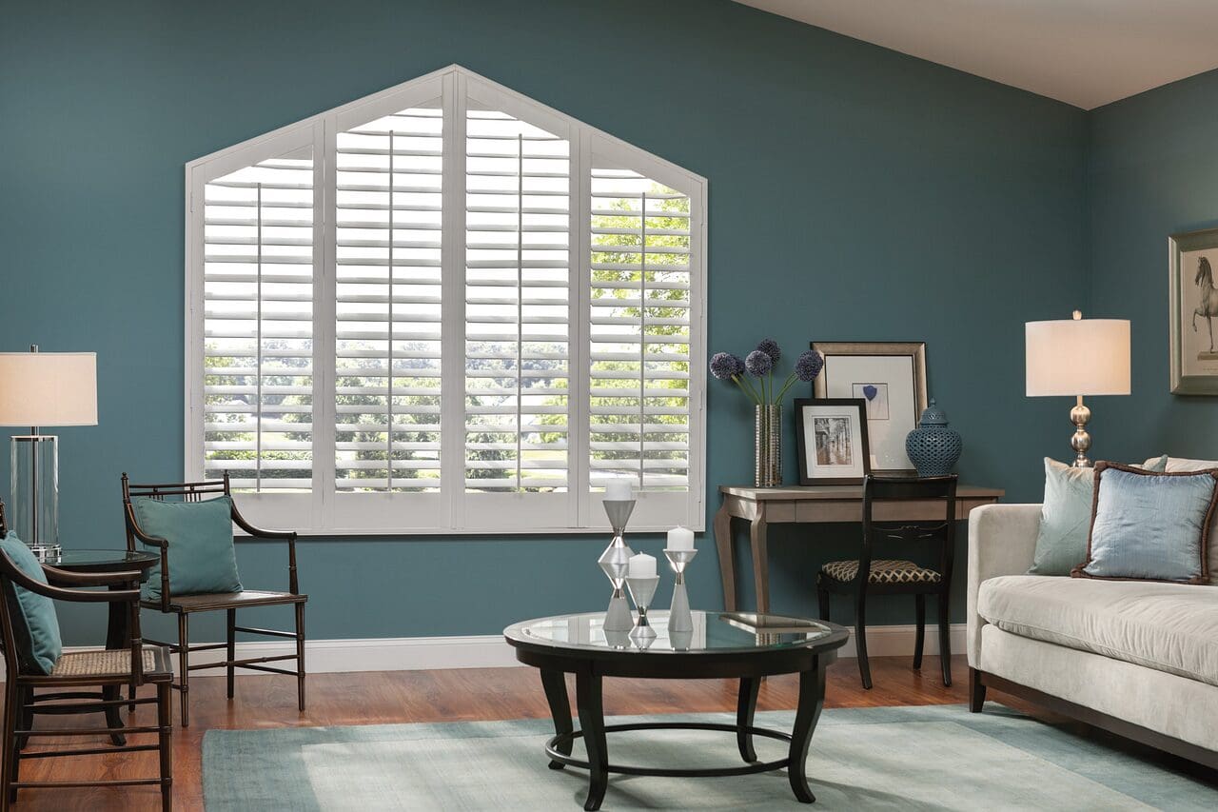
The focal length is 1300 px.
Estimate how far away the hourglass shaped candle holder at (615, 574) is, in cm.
367.4
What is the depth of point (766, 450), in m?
5.566
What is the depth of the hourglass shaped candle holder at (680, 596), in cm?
365.6
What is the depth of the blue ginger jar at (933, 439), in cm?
556.6
